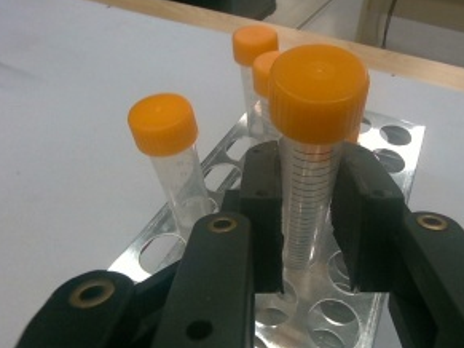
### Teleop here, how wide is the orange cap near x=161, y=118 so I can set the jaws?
0.019 meters.

